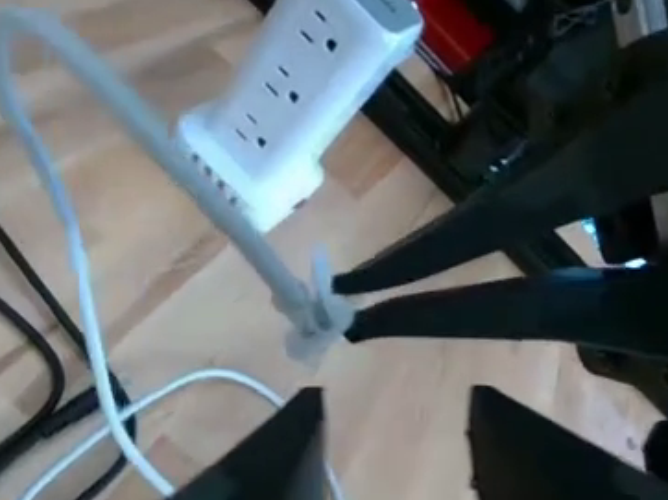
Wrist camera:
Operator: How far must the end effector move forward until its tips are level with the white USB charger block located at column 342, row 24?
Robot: 8.6 inches
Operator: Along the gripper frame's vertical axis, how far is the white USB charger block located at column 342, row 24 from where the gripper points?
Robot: 3.3 inches up
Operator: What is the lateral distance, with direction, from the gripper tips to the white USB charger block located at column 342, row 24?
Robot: 0.5 inches to the left
